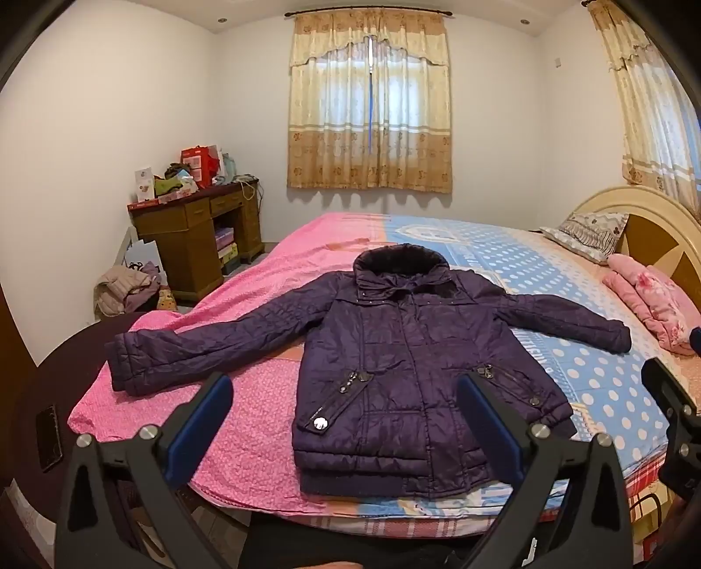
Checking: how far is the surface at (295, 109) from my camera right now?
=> 1.863 m
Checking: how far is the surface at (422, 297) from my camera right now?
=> 0.582 m
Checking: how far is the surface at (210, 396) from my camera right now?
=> 0.090 m
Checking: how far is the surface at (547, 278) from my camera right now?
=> 0.730 m
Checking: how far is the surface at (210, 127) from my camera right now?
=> 1.980 m
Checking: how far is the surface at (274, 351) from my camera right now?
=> 0.443 m
